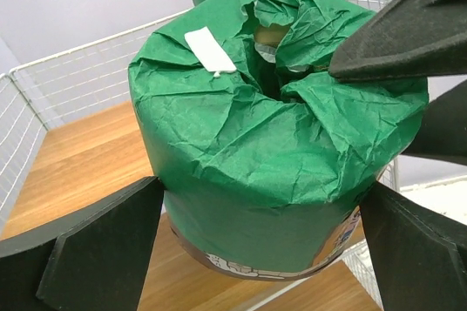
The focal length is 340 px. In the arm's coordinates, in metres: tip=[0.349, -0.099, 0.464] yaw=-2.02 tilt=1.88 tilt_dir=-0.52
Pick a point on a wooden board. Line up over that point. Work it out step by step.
Wooden board: pixel (92, 156)
Going straight down, the gripper lands at: (256, 188)
Offset right in the picture ≈ -0.151 m
Offset up in the picture ≈ 0.115 m
Picture right, in the arm's axes = (cos(yaw), sin(yaw)) = (cos(-2.02), sin(-2.02)) = (-0.434, -0.901)
Picture up, in the arm's axes = (-sin(yaw), cos(yaw)) = (0.901, -0.434)
Move = offset right × picture right + offset up × picture up = -0.151 × (-0.434, -0.901) + 0.115 × (0.901, -0.434) = (0.169, 0.086) m
Target = tip + move = (0.349, -0.099) + (0.169, 0.086) = (0.518, -0.013) m
Distance to move = √(0.169² + 0.086²) = 0.190 m
Lined up before moving (within 0.02 m)? 0.190 ≥ 0.02, so no
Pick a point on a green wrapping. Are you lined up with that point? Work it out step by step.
Green wrapping: pixel (267, 152)
Going straight down, the gripper lands at: (256, 188)
Offset right in the picture ≈ 0.015 m
Offset up in the picture ≈ -0.028 m (as if seen from straight overhead; perspective puts the point's pixel above the landing spot)
Picture right, in the arm's axes = (cos(yaw), sin(yaw)) = (cos(-2.02), sin(-2.02)) = (-0.434, -0.901)
Picture up, in the arm's axes = (-sin(yaw), cos(yaw)) = (0.901, -0.434)
Move = offset right × picture right + offset up × picture up = 0.015 × (-0.434, -0.901) + (-0.028) × (0.901, -0.434) = (-0.032, -0.001) m
Target = tip + move = (0.349, -0.099) + (-0.032, -0.001) = (0.317, -0.100) m
Distance to move = √((-0.032)² + (-0.001)²) = 0.032 m
Lined up (within 0.02 m)? 0.032 ≥ 0.02, so no
